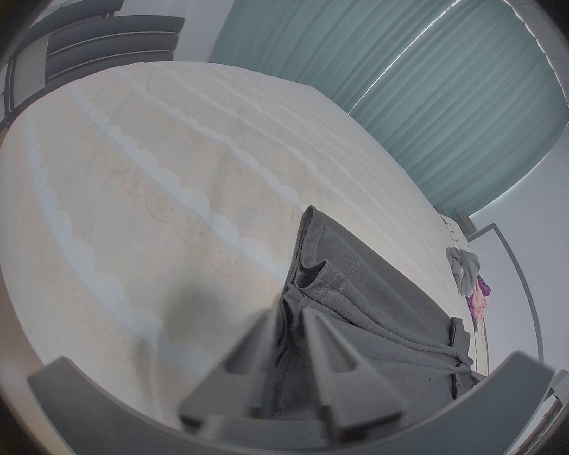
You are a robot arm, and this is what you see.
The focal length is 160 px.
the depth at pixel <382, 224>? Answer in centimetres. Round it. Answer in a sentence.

The z-distance from the camera to pixel <382, 224> is 26 cm.

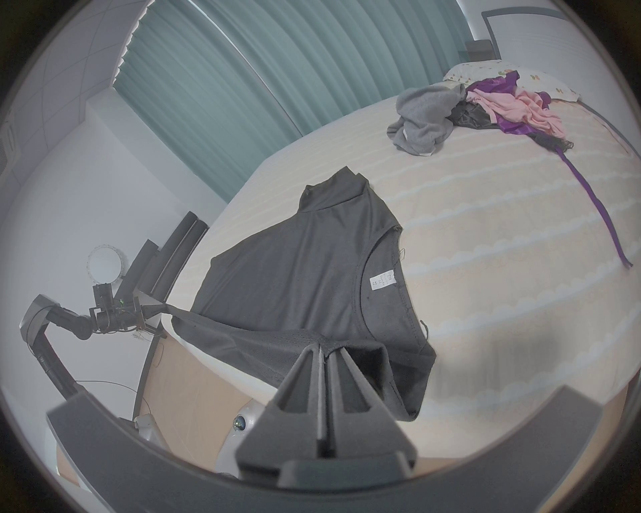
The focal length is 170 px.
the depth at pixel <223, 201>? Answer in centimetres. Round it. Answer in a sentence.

The z-distance from the camera to pixel <223, 201> is 247 cm.

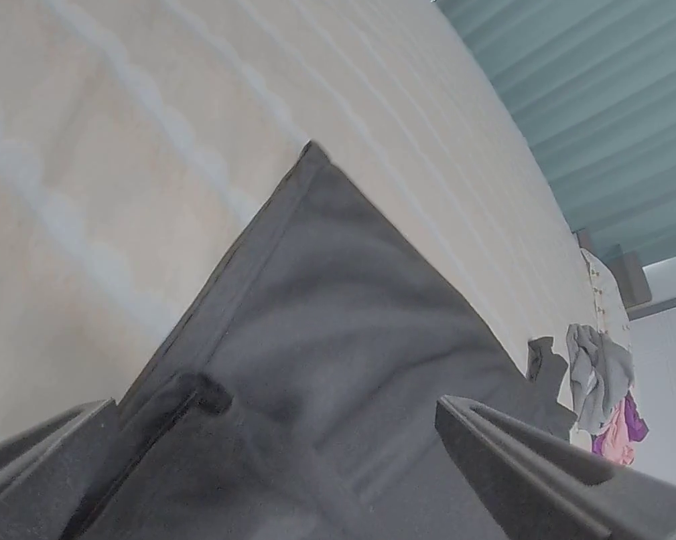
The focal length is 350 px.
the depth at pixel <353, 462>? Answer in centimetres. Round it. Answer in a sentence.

The z-distance from the camera to pixel <353, 462> is 18 cm.

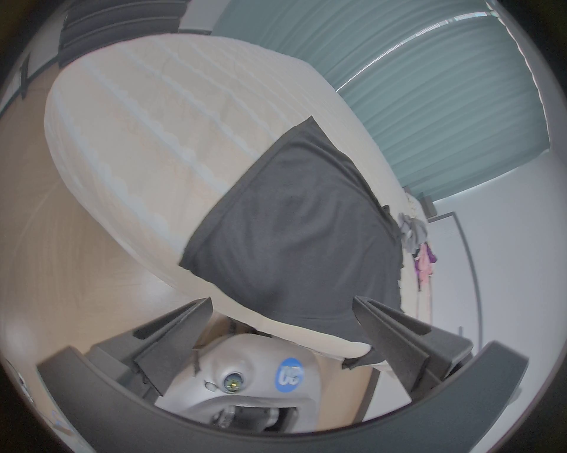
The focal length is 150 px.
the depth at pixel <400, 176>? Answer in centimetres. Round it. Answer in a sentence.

The z-distance from the camera to pixel <400, 176> is 150 cm.

